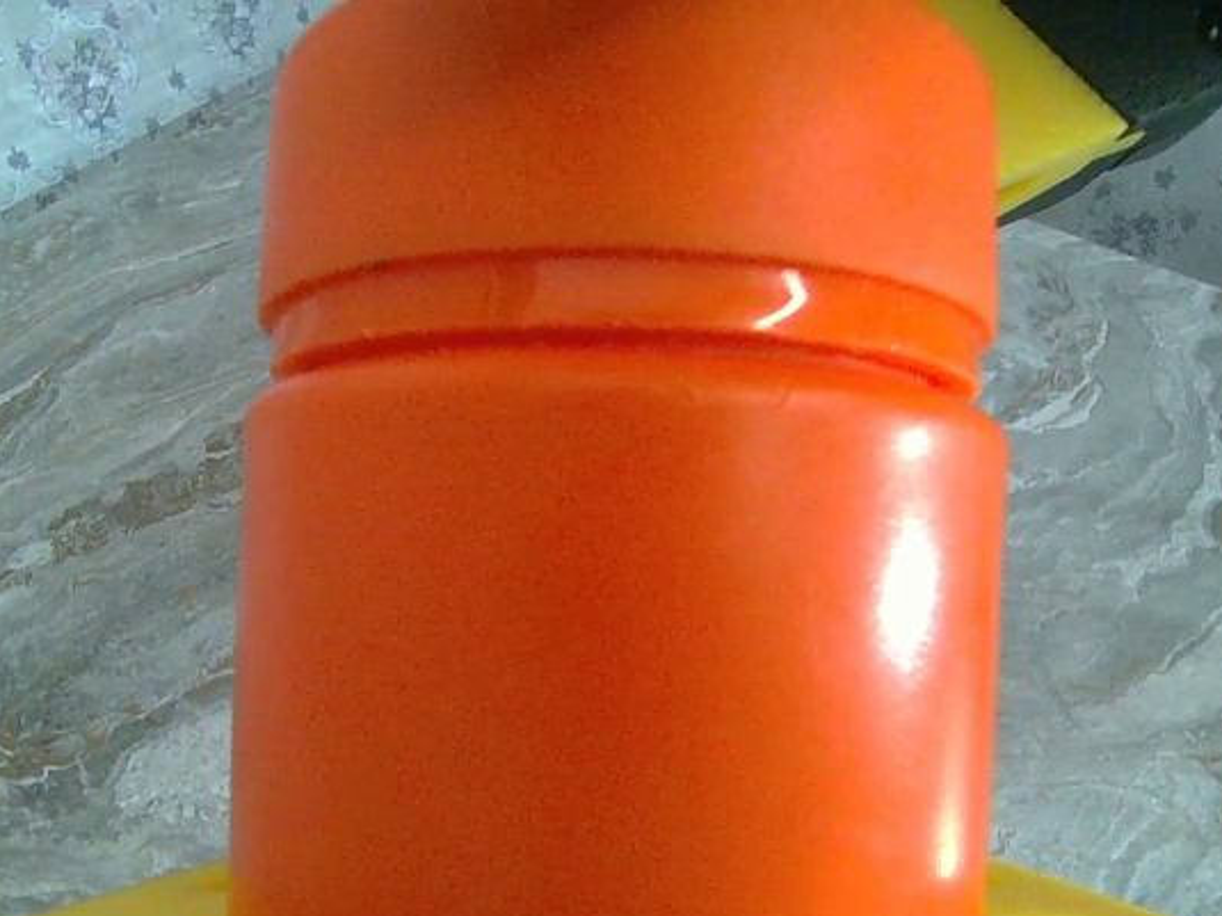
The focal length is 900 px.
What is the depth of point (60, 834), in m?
0.286
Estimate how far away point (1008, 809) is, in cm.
30.8
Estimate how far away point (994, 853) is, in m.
0.298
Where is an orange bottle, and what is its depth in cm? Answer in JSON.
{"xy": [620, 615], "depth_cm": 4.7}
